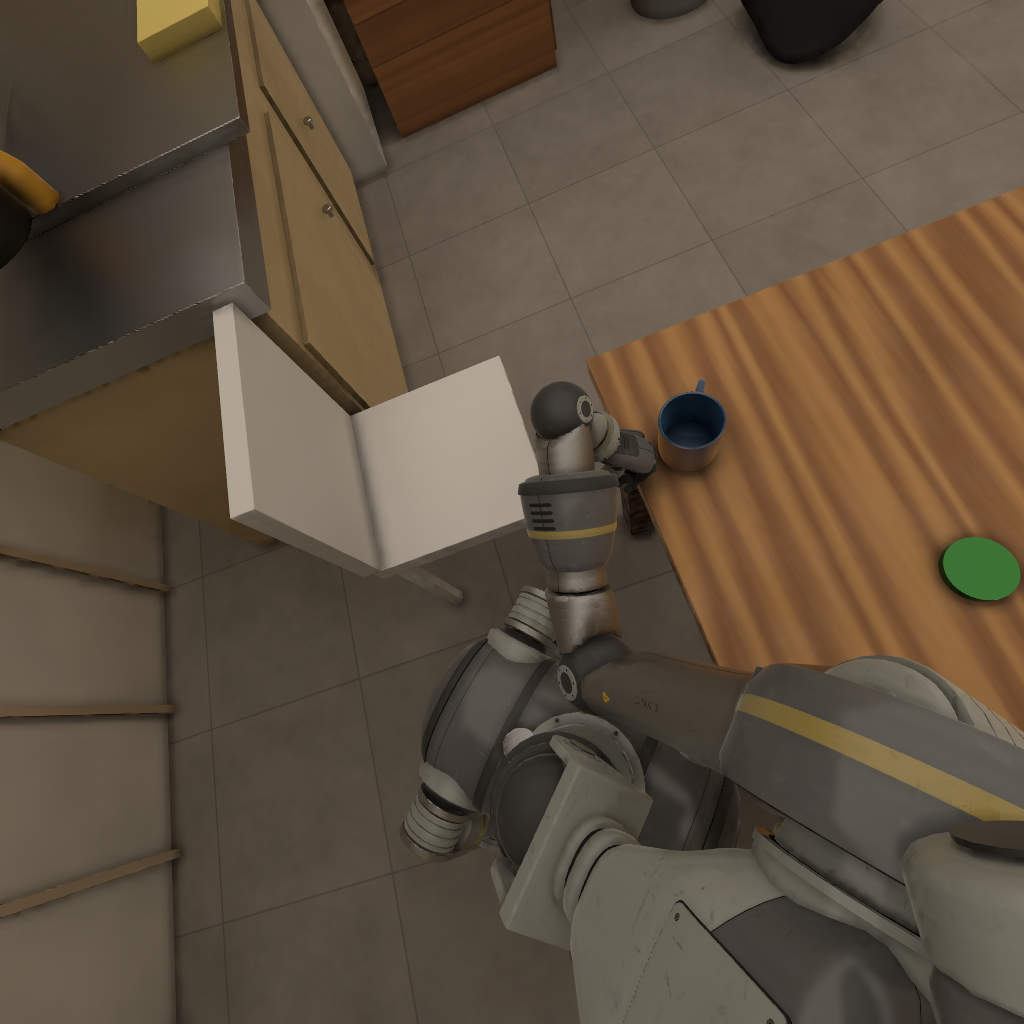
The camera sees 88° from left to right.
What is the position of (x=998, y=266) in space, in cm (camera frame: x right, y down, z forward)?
(69.3, -35.0, 75.2)

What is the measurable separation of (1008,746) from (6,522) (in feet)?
6.37

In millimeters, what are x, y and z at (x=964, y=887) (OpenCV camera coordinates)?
(142, 118, 166)

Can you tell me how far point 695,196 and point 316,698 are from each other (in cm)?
207.1

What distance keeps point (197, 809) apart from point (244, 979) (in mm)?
442

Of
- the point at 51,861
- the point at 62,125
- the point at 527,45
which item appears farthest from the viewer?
the point at 527,45

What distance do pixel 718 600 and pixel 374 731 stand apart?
1147 millimetres

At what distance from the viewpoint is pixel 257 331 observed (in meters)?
0.94

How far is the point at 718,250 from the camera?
174.5 centimetres

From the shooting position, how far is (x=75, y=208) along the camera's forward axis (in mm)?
1042

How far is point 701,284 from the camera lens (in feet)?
5.63

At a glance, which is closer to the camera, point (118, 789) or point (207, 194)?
point (207, 194)

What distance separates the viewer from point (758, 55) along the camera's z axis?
78.26 inches

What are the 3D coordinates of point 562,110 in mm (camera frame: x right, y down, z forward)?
(205, -1626, 2136)

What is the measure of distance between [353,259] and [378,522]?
102.9 cm

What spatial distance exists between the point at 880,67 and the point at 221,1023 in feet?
11.55

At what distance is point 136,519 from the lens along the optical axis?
1806 millimetres

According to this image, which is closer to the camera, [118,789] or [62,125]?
[62,125]

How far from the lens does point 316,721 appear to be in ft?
5.03

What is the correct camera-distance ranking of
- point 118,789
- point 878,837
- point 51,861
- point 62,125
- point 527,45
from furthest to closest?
1. point 527,45
2. point 118,789
3. point 51,861
4. point 62,125
5. point 878,837

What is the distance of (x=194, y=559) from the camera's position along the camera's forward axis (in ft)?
5.99

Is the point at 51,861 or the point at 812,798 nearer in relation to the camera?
the point at 812,798

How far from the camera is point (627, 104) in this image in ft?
6.77
